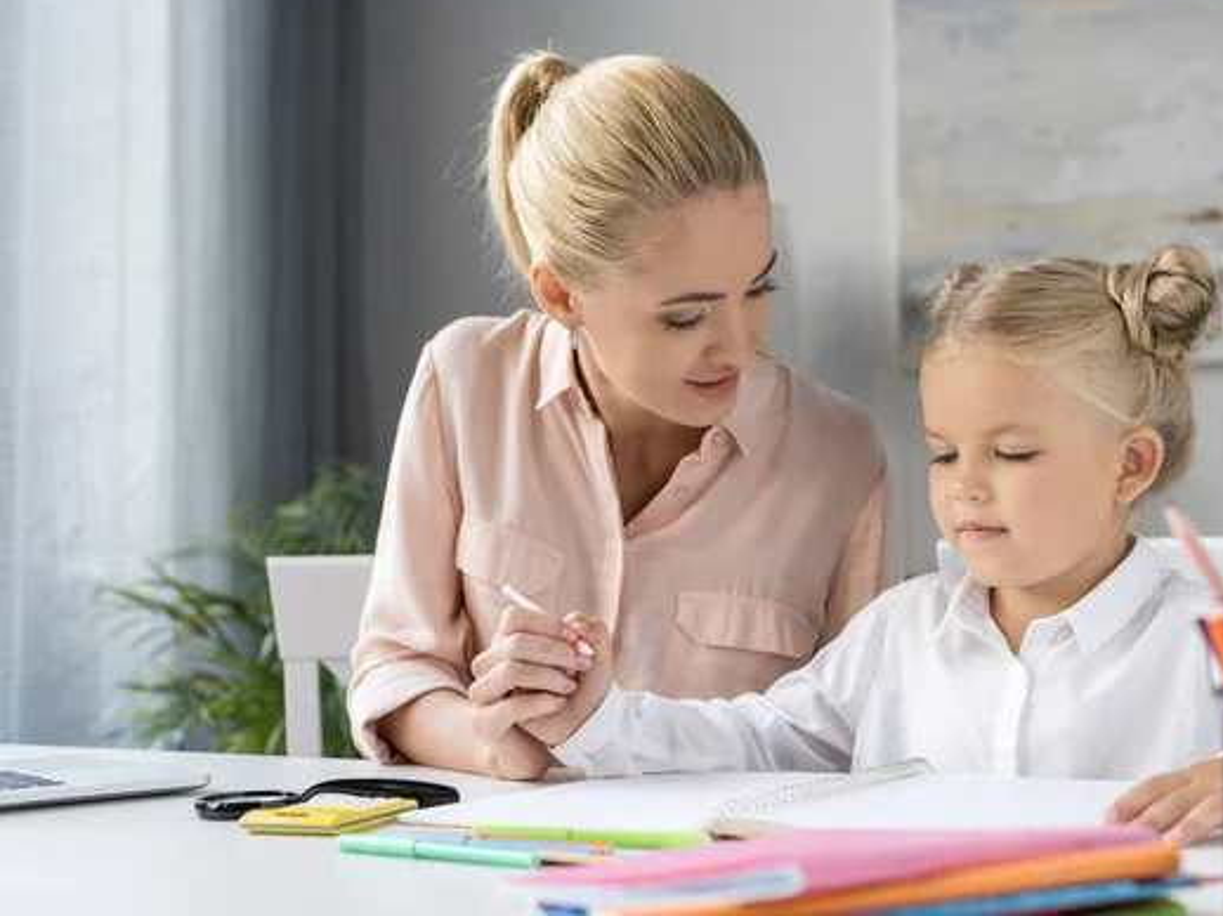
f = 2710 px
1. depth check: the open notebook at <792, 801> vs the pink notebook at <815, 865>, which is farther
My answer is the open notebook.
2. From this vantage point, how far off is the surface at <638, 560>? Roughly is fine.
Roughly 2.1 meters from the viewpoint.
3. Taking depth into account, what's the distance between the green marker at <600, 836> and the pink notebook at <815, 865>? Roughly is fine.
Roughly 0.3 meters.
